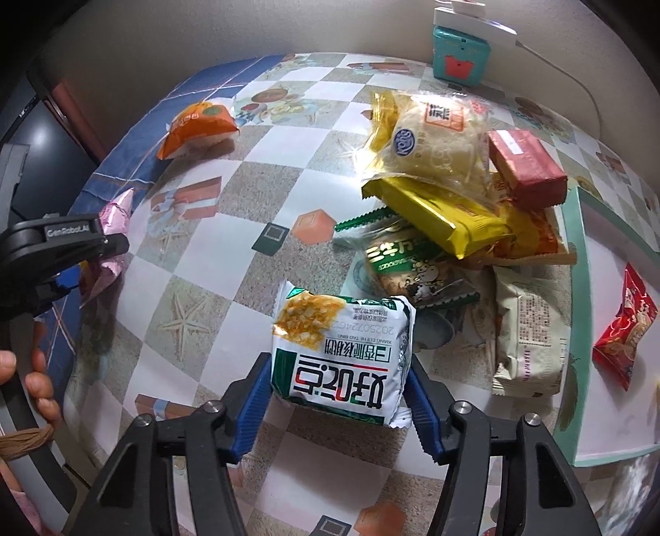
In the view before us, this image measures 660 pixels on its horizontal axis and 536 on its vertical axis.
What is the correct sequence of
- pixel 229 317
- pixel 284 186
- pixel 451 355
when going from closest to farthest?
pixel 451 355 → pixel 229 317 → pixel 284 186

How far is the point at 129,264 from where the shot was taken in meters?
0.186

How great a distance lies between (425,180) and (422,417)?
0.122 metres

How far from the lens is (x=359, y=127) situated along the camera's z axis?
0.700 ft

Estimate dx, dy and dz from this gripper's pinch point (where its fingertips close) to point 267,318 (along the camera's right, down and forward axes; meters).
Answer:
(-0.043, -0.019, 0.028)

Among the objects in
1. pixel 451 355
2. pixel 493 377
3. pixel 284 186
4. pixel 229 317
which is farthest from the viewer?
pixel 284 186

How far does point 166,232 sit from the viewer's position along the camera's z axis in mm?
192

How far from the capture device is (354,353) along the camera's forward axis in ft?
0.337

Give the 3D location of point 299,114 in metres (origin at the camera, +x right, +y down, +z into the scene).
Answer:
(-0.039, -0.195, 0.231)

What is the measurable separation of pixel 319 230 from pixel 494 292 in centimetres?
13.0

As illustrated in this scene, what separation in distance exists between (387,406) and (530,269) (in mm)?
153

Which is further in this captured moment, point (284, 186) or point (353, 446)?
point (284, 186)

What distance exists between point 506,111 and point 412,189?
0.927ft

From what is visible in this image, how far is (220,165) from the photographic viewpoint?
213mm

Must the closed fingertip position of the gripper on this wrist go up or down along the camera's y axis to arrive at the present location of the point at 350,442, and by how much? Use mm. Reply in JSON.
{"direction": "down", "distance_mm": 50}

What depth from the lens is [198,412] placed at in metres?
0.068

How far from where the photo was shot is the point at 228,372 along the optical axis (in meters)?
0.146

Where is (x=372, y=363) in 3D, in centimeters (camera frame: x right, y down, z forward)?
(1.5, 2.9, 9.9)

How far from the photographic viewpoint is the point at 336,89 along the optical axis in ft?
0.815

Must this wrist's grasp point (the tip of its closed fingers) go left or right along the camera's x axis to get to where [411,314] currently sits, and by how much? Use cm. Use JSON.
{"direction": "right", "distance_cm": 3.2}

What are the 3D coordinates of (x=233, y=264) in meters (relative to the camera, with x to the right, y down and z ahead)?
(-0.073, -0.019, 0.172)

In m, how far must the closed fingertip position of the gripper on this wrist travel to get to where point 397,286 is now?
0.051

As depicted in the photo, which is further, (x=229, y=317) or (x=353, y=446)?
(x=229, y=317)

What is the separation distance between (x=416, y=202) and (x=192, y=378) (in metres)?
0.179

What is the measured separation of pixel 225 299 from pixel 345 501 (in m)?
0.154

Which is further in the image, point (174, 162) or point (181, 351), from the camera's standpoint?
point (174, 162)

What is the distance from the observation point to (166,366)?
150 mm
